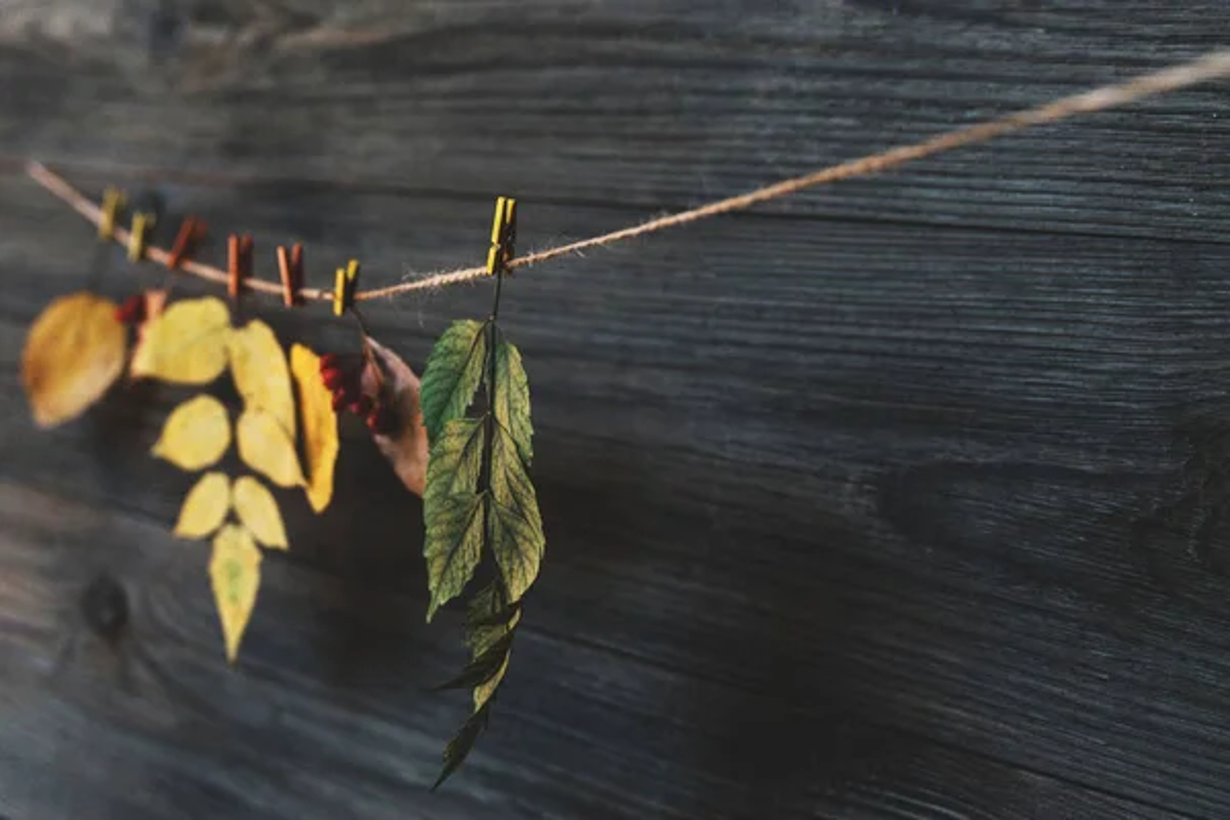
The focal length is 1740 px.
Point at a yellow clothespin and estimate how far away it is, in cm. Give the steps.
Pixel: (503, 236)
Opposite edges: (493, 275), (509, 197)
Span in the image = √((509 - 493)² + (275 - 197)²) = 80 px
Real span ≈ 3.0 cm
Depth = focal length × real span / span in the image = 1740 × 3.0 / 80 = 65.2 cm
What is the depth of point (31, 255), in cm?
90.2
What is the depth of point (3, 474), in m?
0.918
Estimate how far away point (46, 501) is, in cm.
90.0
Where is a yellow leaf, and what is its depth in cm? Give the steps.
Pixel: (316, 427)
Opposite edges: (302, 345), (324, 507)
Span in the image = √((324 - 302)² + (507 - 345)²) = 163 px
Real span ≈ 7.1 cm
Depth = focal length × real span / span in the image = 1740 × 7.1 / 163 = 75.8 cm
